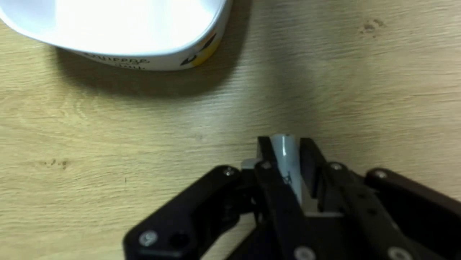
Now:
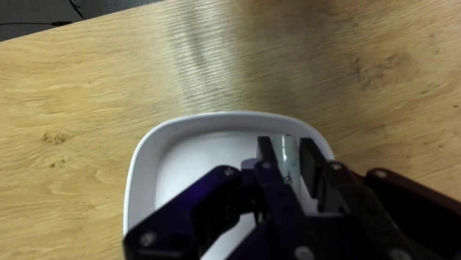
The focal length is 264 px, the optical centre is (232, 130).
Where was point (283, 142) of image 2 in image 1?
moved
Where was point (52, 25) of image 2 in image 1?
out of view
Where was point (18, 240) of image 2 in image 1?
out of view
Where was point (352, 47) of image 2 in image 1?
out of view
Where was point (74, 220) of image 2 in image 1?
out of view
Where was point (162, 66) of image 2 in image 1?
out of view
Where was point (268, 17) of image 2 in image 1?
out of view
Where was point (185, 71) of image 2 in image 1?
out of view
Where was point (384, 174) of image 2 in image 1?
on the gripper
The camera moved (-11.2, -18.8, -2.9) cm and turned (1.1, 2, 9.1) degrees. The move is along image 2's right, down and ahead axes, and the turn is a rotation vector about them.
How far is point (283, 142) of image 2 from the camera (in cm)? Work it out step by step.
Match in image 1: it moved, so can't triangulate
Estimated depth ≈ 16.6 cm
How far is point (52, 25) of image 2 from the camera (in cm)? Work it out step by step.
Match in image 1: out of view, so can't triangulate
Estimated depth ≈ 112.7 cm
